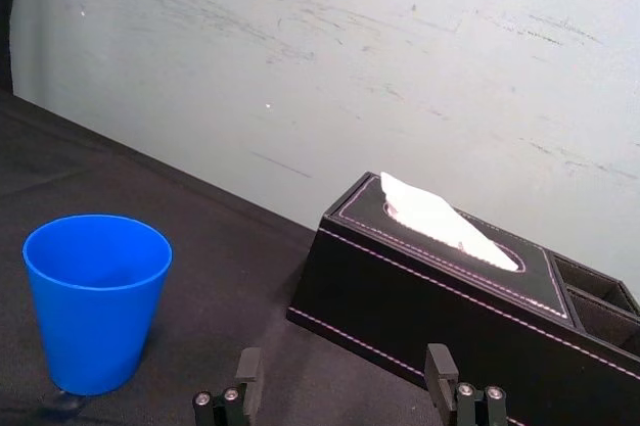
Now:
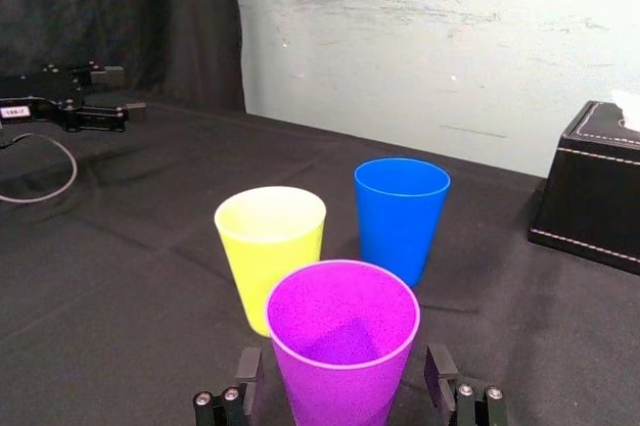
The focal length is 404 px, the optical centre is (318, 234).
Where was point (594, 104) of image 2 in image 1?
[370, 177]
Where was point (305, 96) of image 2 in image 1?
[104, 82]
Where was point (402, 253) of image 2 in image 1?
[90, 356]
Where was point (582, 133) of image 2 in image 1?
[344, 215]
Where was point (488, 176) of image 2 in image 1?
[270, 227]
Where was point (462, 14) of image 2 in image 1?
[282, 43]
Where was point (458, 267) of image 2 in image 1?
[192, 355]
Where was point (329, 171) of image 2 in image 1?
[77, 193]
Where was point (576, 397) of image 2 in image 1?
out of view
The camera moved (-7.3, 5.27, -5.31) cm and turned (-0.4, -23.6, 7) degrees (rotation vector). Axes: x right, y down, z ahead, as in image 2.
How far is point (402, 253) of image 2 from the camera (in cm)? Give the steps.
Same point in image 1: (90, 356)
Lens distortion: small
Corrected for the turn = (90, 356) rotated by (0.4, 23.6, -7) degrees = (290, 353)
Parallax in x = 290 - 402 = -112 px
Pixels from centre = 290 - 318 = -28 px
Depth = (focal length * move right - pixels from centre * move ahead) / parallax = (404 * (-7.3) - (-28) * (-5.31)) / (-112) = (-2949.2 - 148.68) / (-112) = -3097.88 / (-112) = 27.7 cm
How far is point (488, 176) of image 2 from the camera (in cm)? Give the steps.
Same point in image 1: (270, 227)
Lens distortion: small
Corrected for the turn = (270, 227) rotated by (0.4, 23.6, -7) degrees = (439, 219)
Parallax in x = 439 - 488 = -49 px
Pixels from centre = 439 - 318 = 121 px
Depth = (focal length * move right - pixels from centre * move ahead) / parallax = (404 * (-7.3) - 121 * (-5.31)) / (-49) = (-2949.2 - (-642.51)) / (-49) = -2306.69 / (-49) = 47.1 cm
